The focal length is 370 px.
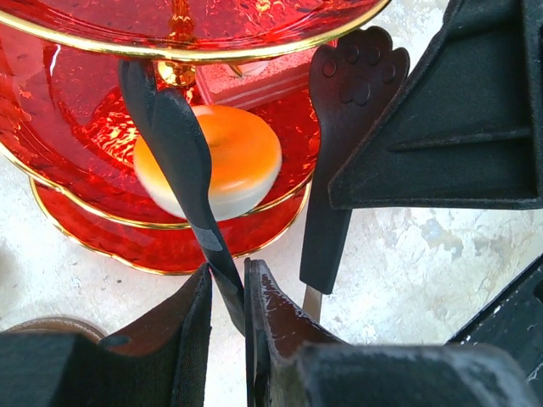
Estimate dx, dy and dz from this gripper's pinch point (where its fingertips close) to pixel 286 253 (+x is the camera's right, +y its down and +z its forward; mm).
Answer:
(28, 17, 174)

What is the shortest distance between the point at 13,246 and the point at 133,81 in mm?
254

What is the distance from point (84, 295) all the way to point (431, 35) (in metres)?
0.437

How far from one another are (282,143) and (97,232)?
0.148 m

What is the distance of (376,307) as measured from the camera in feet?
1.080

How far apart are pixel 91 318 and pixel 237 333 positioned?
11.5 cm

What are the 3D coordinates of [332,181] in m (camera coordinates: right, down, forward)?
(0.027, -0.010, 0.164)

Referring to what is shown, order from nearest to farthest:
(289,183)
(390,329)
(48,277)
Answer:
(289,183)
(48,277)
(390,329)

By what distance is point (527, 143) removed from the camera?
0.383 ft

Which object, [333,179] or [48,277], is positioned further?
[48,277]

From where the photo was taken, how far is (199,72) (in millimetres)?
186

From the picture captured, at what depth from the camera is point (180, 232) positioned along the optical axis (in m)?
0.275

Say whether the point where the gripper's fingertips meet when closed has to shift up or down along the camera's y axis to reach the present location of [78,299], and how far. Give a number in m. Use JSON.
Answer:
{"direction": "down", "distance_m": 0.048}

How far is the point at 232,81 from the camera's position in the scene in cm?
18.7

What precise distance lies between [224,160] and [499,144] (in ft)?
0.330

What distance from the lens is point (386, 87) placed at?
14.9cm

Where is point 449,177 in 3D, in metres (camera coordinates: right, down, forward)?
(0.064, -0.009, 0.135)

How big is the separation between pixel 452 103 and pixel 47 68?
0.187 m

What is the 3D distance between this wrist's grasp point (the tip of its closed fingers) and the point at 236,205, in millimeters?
27

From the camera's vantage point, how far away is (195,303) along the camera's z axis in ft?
0.312

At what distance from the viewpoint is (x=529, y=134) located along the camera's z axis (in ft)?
0.364

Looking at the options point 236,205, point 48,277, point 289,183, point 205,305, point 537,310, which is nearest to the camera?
point 205,305

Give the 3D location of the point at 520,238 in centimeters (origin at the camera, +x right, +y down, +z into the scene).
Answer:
(25.4, 3.6, 38.2)

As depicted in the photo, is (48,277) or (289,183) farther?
(48,277)

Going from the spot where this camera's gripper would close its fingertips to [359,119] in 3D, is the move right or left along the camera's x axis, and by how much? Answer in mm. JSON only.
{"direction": "right", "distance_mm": 52}

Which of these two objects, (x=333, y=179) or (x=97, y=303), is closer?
(x=333, y=179)

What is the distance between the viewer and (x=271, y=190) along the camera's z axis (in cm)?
18.2
